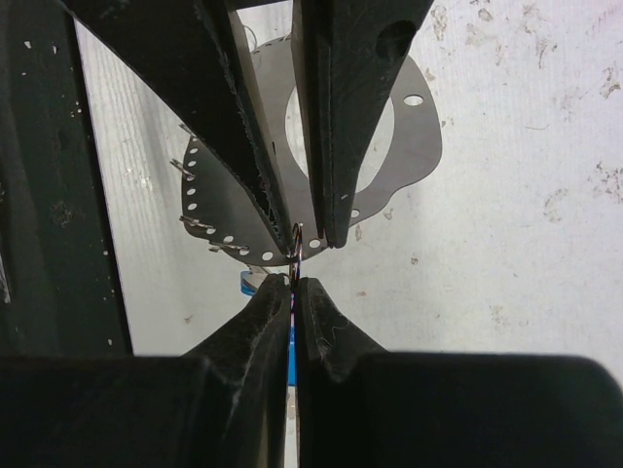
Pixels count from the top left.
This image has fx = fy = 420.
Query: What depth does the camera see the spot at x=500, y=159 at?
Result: 295mm
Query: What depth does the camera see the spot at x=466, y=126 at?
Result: 288mm
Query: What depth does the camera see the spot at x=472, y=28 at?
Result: 281mm
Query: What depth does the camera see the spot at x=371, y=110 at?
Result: 96mm
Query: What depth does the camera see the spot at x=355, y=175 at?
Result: 117mm
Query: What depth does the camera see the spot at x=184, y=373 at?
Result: 37mm
